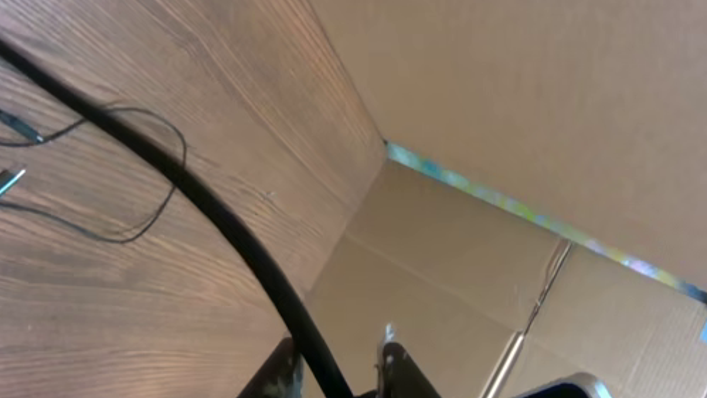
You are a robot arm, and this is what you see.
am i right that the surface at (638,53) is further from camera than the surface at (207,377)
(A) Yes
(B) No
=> B
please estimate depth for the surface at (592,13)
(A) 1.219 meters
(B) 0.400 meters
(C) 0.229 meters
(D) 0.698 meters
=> B
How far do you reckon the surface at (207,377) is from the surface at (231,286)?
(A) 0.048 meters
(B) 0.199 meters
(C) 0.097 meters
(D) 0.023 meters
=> B
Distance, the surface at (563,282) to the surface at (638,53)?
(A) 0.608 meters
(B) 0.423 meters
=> A
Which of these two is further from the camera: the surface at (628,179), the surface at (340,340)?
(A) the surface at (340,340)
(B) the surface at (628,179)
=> A
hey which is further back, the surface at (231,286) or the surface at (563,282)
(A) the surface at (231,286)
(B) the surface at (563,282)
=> B
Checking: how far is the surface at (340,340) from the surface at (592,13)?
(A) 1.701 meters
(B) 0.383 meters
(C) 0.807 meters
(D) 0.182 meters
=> C
